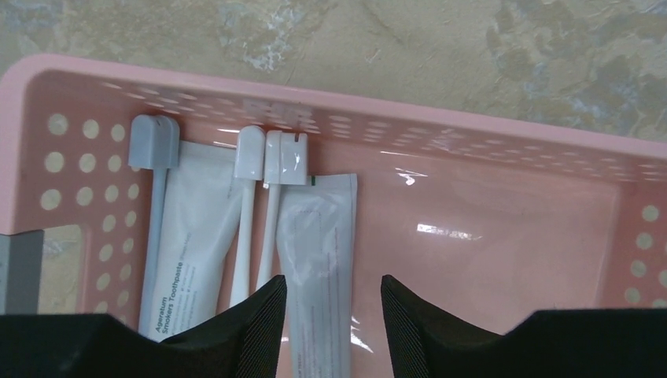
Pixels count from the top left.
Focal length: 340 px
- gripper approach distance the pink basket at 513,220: 0.050 m.
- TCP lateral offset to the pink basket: 0.104 m right.
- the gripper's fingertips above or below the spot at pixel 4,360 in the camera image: Above.
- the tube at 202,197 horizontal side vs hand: Left.
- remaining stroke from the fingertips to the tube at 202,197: 0.053 m.
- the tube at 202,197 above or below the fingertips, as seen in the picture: Above.
